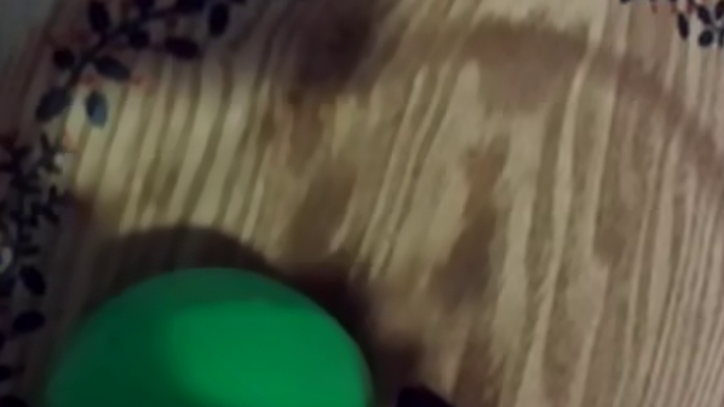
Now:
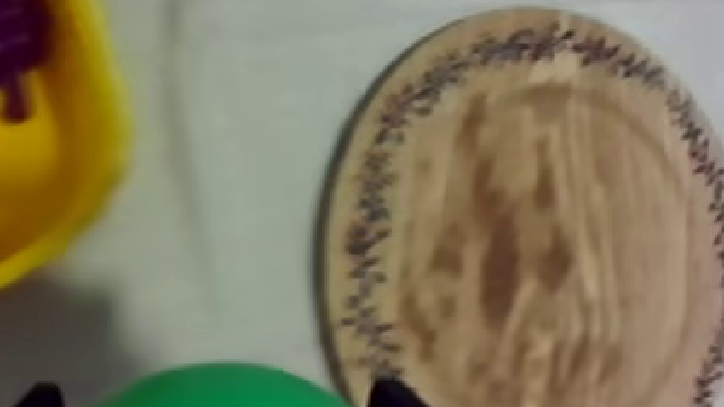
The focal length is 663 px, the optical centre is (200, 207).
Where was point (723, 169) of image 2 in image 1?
out of view
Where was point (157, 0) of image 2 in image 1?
out of view
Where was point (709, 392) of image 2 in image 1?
out of view
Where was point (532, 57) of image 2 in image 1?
out of view
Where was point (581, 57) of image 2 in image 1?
out of view
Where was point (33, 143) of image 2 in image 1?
out of view
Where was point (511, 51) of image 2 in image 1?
out of view
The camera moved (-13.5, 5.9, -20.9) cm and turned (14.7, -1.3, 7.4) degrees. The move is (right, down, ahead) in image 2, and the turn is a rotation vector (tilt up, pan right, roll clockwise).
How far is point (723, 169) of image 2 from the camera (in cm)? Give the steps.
Same point in image 1: out of view, so can't triangulate
Depth ≈ 35.9 cm
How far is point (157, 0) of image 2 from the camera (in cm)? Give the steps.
Same point in image 1: out of view, so can't triangulate
Depth ≈ 37.3 cm
